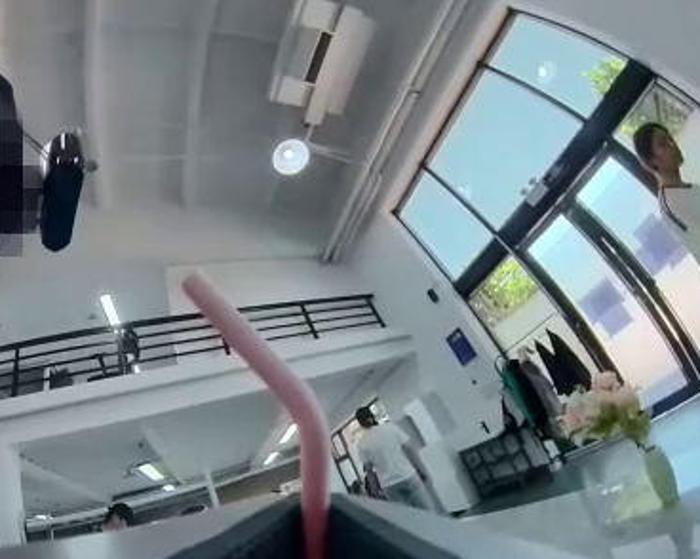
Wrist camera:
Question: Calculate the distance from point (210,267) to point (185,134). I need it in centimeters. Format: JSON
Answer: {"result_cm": 217.8}

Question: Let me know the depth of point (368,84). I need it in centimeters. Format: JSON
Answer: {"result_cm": 447.3}

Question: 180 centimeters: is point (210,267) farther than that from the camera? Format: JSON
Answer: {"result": true}

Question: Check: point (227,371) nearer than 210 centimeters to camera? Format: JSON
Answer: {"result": false}

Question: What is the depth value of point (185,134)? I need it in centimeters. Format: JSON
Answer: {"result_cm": 404.5}

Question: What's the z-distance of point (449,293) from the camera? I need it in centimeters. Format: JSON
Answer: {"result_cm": 389.3}

